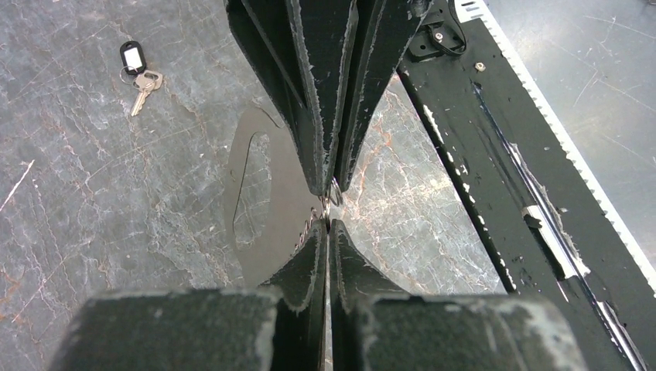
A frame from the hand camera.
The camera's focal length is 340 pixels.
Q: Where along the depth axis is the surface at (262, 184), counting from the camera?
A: Depth: 31.2cm.
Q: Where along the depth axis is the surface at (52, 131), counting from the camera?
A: Depth: 32.3cm.
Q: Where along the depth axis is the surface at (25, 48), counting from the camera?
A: Depth: 35.3cm.
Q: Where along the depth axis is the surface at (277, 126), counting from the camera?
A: Depth: 33.2cm.
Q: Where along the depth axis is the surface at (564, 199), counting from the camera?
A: Depth: 31.4cm.
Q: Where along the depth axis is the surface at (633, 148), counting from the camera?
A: Depth: 33.4cm.
